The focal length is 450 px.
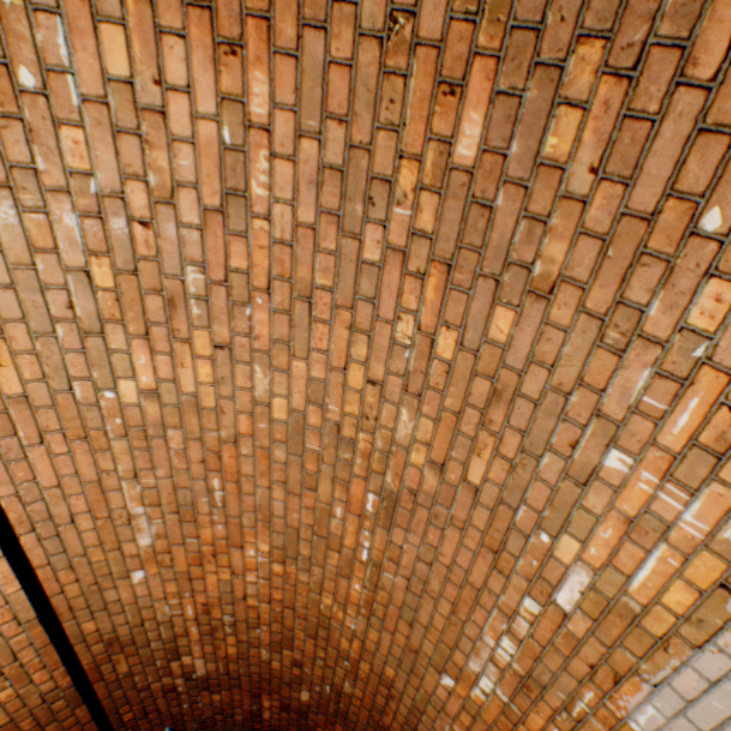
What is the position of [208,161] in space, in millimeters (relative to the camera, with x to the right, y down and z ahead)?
(-577, -754, 1735)

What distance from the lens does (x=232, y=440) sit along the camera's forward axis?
8.16 ft

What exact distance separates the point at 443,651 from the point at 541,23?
299 centimetres

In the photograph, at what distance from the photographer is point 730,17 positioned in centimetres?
100

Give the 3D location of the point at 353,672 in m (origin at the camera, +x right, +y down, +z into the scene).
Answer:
(-0.08, 2.39, 3.45)

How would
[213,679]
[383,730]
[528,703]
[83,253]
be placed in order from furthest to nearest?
[213,679], [383,730], [528,703], [83,253]

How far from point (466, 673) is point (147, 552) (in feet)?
6.97

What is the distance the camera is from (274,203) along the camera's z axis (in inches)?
70.1

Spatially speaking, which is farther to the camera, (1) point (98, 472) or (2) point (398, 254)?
(1) point (98, 472)

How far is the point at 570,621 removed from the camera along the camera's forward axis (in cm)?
186

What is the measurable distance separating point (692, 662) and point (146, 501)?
275 cm

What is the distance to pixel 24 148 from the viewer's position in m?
1.69

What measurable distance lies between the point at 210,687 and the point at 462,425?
396cm

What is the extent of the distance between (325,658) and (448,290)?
3250 millimetres

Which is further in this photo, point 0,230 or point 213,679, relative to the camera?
point 213,679

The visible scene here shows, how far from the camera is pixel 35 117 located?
1643 millimetres

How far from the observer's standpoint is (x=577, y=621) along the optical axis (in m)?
1.83

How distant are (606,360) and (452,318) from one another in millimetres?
569

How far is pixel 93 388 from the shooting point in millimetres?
2256

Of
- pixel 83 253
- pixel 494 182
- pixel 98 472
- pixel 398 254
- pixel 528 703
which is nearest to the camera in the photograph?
pixel 494 182

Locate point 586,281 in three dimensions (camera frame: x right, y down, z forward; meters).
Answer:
(0.70, -0.26, 1.40)

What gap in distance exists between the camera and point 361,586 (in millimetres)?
2861
